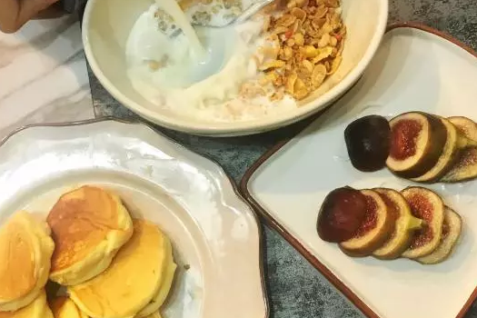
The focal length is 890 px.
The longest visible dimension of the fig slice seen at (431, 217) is 3.9 cm.
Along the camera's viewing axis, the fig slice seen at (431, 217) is 51.3 cm out.
